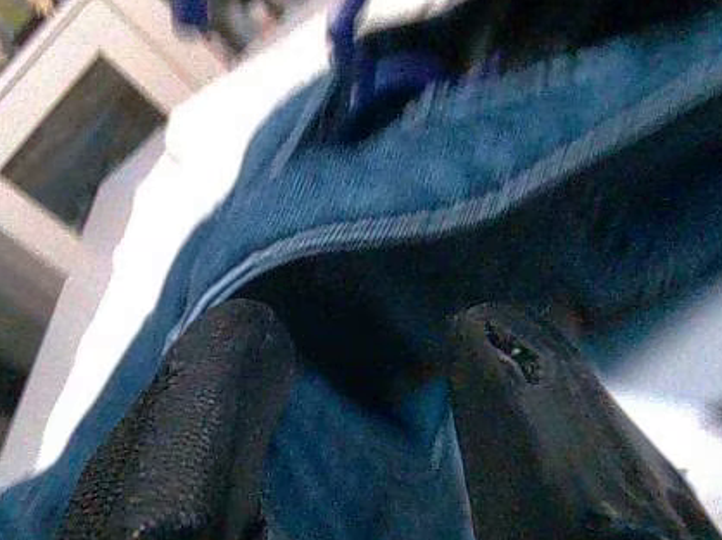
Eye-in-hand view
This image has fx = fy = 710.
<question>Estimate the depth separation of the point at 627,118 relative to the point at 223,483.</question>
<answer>Around 75 millimeters, I think.</answer>
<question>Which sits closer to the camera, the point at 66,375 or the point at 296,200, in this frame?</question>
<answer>The point at 296,200 sits closer.</answer>
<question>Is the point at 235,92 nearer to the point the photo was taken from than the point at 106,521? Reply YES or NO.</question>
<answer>NO.</answer>
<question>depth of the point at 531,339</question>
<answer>Its depth is about 83 millimeters.</answer>
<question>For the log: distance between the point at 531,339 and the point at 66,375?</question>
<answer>That's roughly 611 millimeters.</answer>
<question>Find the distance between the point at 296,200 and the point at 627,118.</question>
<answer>The distance is about 67 millimeters.</answer>
